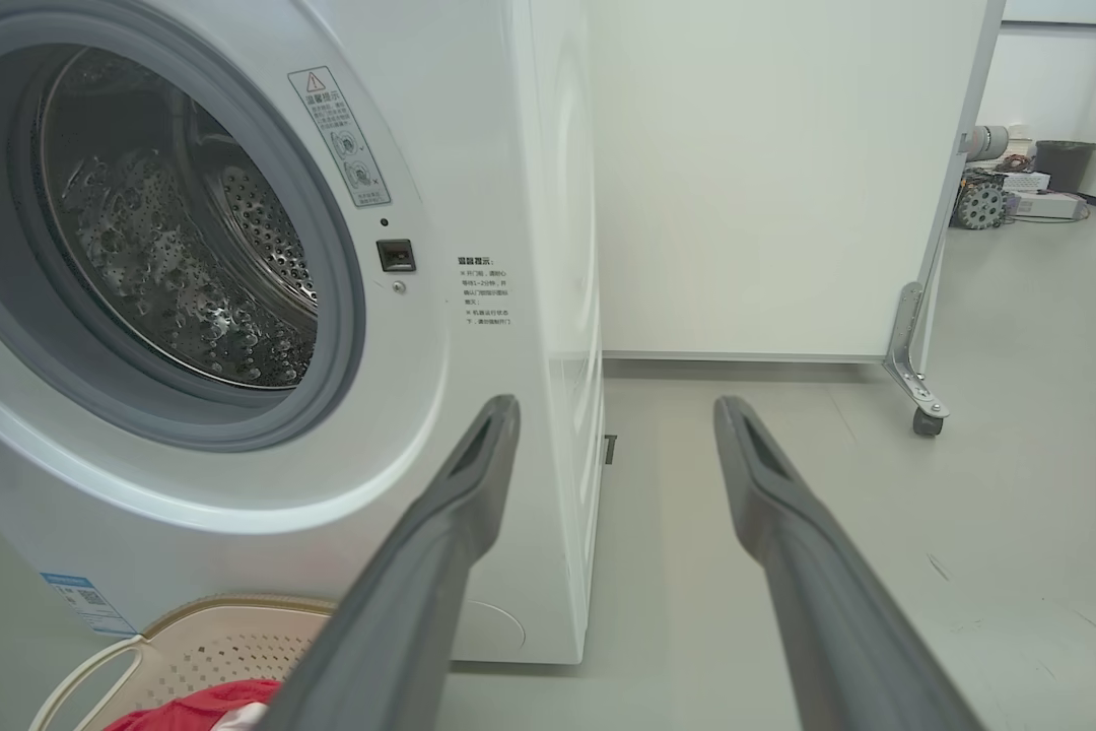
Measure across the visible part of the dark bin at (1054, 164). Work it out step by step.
Real size ≈ 26.4 cm
Opposite edges: (1034, 163), (1085, 168)
Size in pixels = √((1085 - 1034)² + (168 - 163)²) = 51 px
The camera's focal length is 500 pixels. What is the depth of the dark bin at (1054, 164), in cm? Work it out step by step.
Distance from the camera = focal length × real size / size in pixels = 500 × 26.4 / 51 = 258.8 cm
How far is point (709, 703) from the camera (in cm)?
51.2
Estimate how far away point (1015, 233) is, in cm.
201.7
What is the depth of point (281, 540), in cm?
43.4
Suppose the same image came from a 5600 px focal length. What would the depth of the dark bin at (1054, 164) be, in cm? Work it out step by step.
Distance from the camera = focal length × real size / size in pixels = 5600 × 26.4 / 51 = 2898.8 cm
